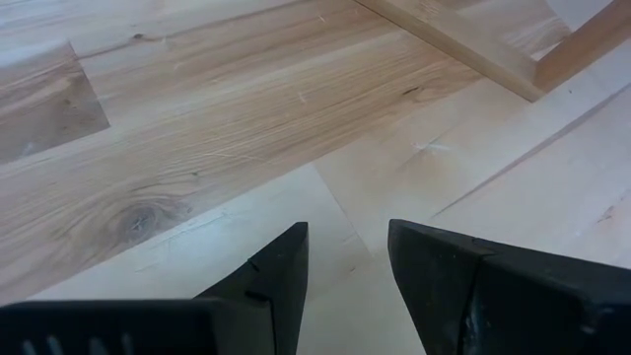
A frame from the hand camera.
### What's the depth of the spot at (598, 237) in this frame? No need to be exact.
around 15 centimeters

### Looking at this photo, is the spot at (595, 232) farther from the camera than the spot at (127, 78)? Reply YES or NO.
YES

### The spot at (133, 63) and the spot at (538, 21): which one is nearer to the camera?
the spot at (133, 63)

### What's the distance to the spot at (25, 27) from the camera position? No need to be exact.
around 12 centimeters

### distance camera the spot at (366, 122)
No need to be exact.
around 14 centimeters

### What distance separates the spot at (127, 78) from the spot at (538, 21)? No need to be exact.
around 25 centimeters

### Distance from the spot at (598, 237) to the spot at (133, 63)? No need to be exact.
around 22 centimeters

